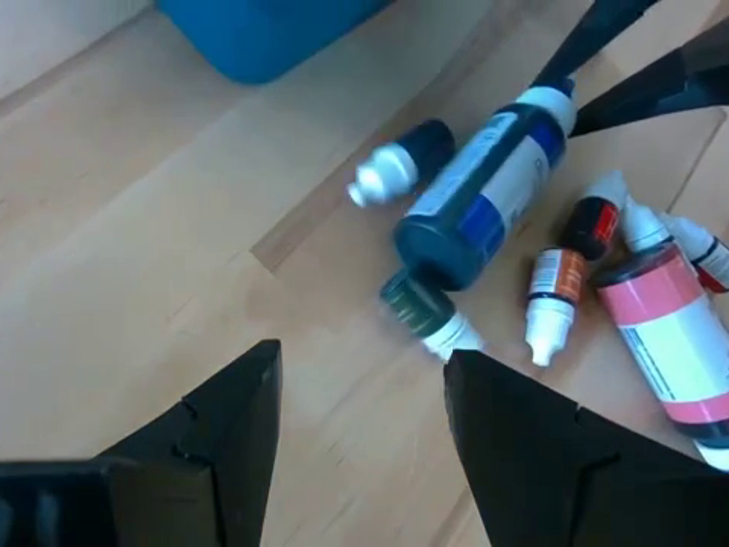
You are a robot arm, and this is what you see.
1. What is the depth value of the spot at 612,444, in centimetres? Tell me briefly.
6.7 centimetres, roughly.
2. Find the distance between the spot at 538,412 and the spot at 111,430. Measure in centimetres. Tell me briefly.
Looks like 12.7 centimetres.
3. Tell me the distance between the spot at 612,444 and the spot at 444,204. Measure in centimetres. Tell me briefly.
Approximately 11.7 centimetres.
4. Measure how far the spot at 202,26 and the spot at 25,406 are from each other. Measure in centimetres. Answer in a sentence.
It's about 13.2 centimetres.
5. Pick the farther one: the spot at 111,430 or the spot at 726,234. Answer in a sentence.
The spot at 726,234 is more distant.
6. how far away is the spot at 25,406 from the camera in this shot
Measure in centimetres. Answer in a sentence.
I'd say 13.6 centimetres.
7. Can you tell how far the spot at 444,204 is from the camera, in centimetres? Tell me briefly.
Around 17.4 centimetres.
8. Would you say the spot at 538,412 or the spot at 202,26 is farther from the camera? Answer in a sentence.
The spot at 202,26 is the farther one.
